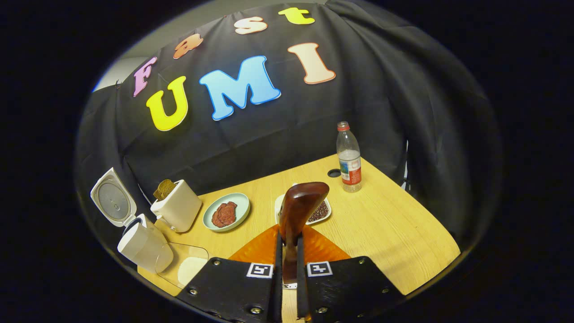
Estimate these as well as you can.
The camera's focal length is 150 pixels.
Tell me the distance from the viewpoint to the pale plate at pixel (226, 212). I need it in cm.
44.9 cm.
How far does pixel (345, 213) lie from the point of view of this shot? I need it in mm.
323 mm.
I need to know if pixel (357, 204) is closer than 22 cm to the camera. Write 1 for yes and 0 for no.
0
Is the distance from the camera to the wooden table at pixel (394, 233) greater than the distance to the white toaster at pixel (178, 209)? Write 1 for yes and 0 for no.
0
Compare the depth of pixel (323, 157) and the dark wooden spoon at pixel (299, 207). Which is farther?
Pixel (323, 157).
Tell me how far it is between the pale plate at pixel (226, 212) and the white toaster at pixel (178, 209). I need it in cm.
21.6 cm.
